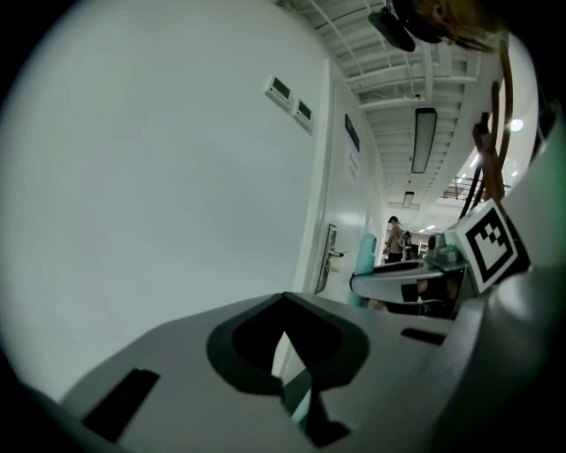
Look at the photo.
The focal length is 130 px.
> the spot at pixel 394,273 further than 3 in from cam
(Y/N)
Y.
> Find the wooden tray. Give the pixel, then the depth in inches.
Not in frame.
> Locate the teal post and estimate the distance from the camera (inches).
364,257, 5.9 in
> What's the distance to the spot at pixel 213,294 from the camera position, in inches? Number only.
9.8
